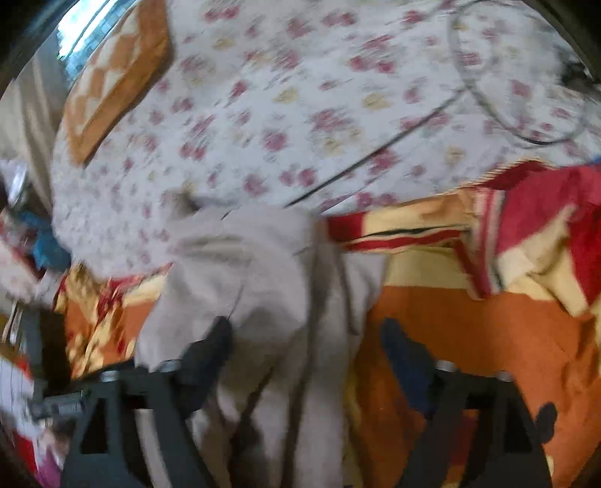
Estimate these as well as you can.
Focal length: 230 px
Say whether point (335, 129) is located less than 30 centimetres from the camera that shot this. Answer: yes
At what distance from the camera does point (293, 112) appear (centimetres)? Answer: 22.4 centimetres
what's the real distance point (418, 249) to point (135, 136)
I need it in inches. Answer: 18.3 inches
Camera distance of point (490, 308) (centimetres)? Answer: 13.7 centimetres
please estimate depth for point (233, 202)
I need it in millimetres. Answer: 278 millimetres
